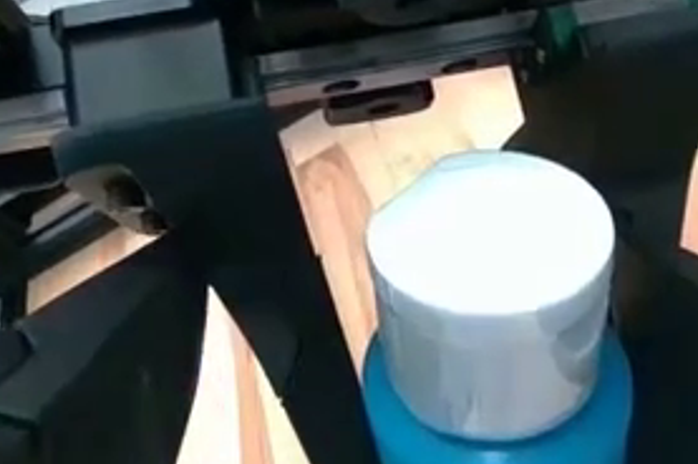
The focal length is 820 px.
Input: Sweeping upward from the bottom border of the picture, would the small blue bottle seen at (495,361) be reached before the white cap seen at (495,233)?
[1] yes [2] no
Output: 1
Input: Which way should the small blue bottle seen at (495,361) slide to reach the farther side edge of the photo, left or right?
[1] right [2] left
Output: 2
